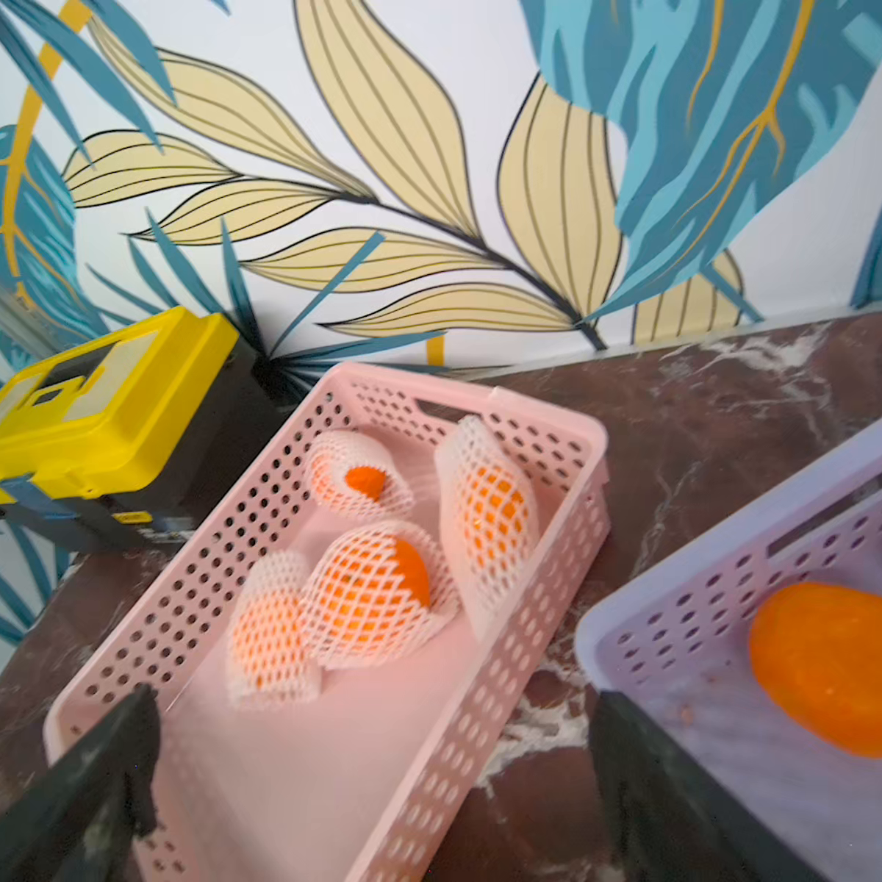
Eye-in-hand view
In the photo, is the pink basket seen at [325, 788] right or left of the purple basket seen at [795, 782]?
left

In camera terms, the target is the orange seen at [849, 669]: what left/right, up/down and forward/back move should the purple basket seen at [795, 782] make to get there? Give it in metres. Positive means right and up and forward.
(0.005, 0.054, -0.019)

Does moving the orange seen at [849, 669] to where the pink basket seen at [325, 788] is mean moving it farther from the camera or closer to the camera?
farther

